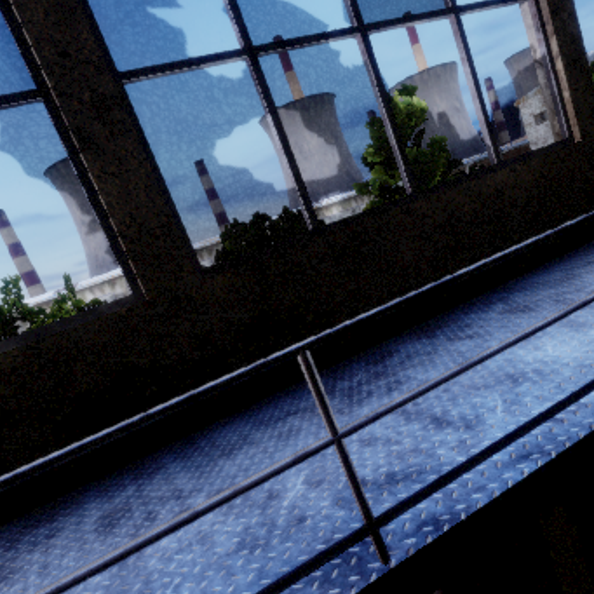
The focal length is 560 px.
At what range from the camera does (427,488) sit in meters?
1.53

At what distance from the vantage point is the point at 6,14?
3648 mm

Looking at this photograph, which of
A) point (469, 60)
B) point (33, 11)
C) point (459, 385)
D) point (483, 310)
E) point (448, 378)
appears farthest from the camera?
point (469, 60)

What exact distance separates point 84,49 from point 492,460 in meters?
3.34

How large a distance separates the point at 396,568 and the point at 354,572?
0.41ft

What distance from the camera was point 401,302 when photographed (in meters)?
1.52

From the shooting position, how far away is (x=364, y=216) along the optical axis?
4347mm

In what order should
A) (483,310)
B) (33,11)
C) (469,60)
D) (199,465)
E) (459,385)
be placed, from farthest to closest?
(469,60)
(483,310)
(33,11)
(199,465)
(459,385)

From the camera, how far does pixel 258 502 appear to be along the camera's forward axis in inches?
88.0

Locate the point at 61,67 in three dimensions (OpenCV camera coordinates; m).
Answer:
(-1.33, -1.30, 3.66)

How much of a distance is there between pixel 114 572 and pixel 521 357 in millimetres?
2056

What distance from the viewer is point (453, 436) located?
82.8 inches

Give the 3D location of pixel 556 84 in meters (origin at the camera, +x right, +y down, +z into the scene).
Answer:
(2.40, -1.92, 5.08)

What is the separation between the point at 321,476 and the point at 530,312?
1975 mm

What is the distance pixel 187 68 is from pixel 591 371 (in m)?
3.18

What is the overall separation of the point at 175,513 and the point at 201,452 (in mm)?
777

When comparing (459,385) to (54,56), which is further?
(54,56)

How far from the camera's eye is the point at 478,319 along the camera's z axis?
3808 millimetres

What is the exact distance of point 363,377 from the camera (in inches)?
138

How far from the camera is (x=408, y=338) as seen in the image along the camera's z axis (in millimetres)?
4048

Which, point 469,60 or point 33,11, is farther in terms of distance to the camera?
point 469,60

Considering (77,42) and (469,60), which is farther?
(469,60)

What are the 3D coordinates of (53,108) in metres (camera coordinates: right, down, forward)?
(-1.40, -1.07, 3.69)
